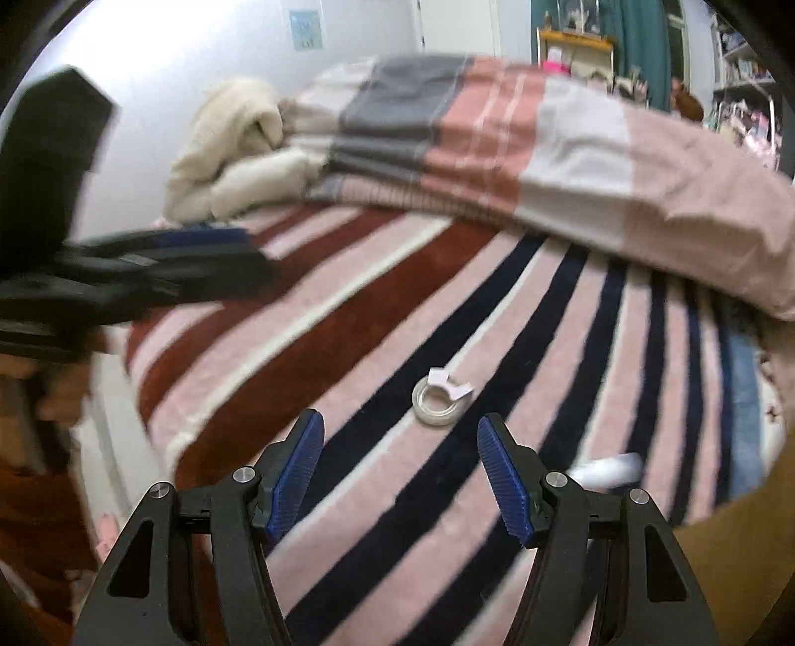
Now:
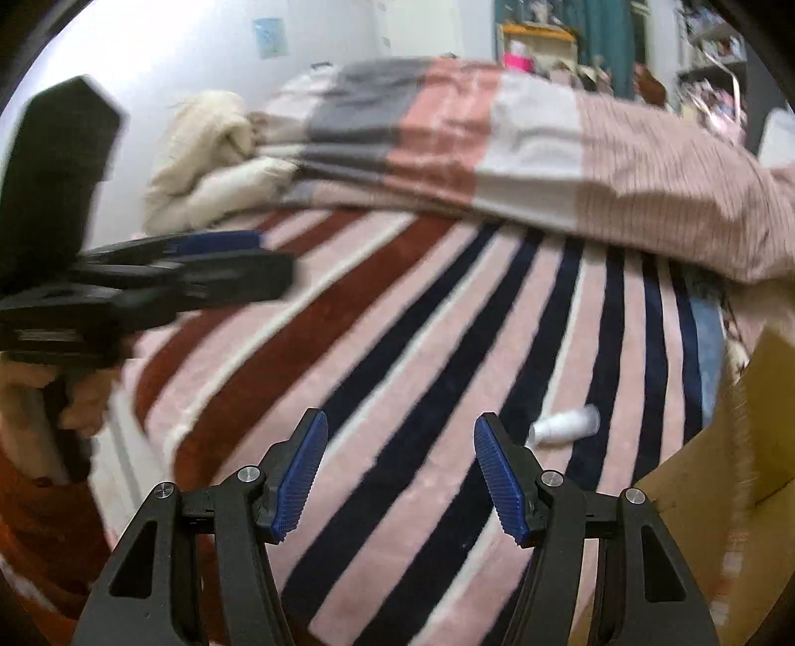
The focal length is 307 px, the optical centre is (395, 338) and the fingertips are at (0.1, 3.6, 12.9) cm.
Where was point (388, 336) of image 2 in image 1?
[418, 356]
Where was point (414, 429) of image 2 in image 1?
[440, 467]
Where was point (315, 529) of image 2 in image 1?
[324, 566]
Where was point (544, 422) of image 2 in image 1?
[583, 469]
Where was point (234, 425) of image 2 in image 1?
[243, 442]
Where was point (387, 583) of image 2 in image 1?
[397, 628]
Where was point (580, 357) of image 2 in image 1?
[622, 395]
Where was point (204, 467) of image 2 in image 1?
[209, 480]
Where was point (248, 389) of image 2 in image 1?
[260, 403]
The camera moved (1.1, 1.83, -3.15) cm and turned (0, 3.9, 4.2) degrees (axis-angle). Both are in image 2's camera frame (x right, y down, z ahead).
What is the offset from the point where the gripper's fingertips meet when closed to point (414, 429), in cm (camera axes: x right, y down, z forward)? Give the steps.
Same point in image 1: (440, 467)
Lens distortion: too large to triangulate
Estimated depth ≈ 24.4 cm
Right of the camera ≈ 1.5 cm
Down from the camera ≈ 7.4 cm
Offset = (right, down, depth) - fingertips = (1.5, 7.4, 24.4) - (0.1, 3.6, 12.9) = (1.4, 3.8, 11.5) cm
Would the fingertips close on that exact spot? no
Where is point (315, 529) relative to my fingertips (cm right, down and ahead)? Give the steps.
Same point in image 1: (324, 566)
Lens distortion: too large to triangulate
Estimated depth ≈ 19.1 cm
Right of the camera ≈ -6.0 cm
Down from the camera ≈ 14.2 cm
Offset = (right, down, depth) - fingertips = (-6.0, 14.2, 19.1) - (0.1, 3.6, 12.9) = (-6.1, 10.6, 6.2) cm
Would the fingertips close on that exact spot? no
